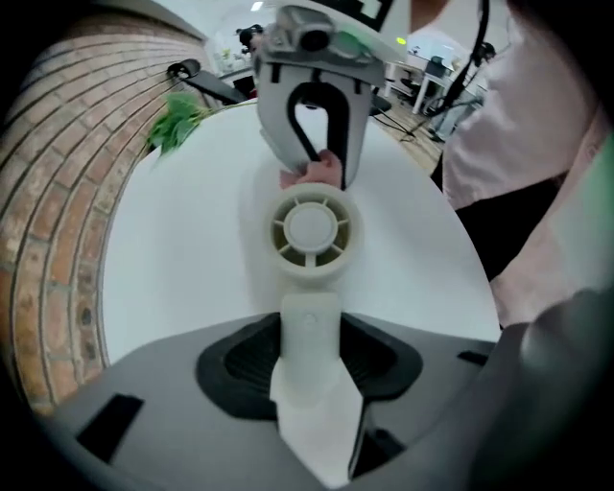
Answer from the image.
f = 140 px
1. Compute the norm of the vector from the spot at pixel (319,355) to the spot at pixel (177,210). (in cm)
23.0 centimeters.
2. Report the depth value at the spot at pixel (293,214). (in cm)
9.4 centimeters.
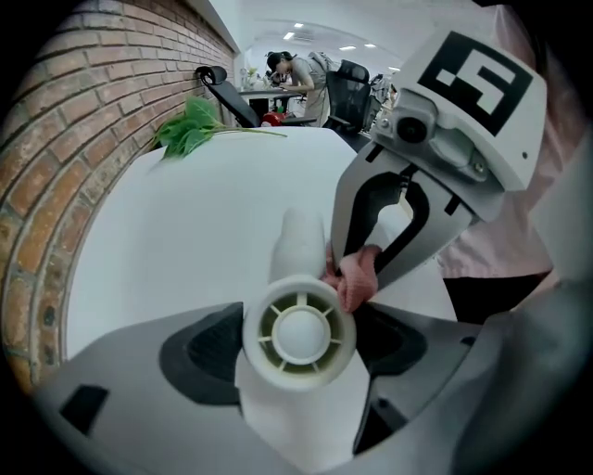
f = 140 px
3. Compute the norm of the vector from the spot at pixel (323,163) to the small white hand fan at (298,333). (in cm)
24.7 centimeters.
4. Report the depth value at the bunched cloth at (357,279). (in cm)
8.0 centimeters.
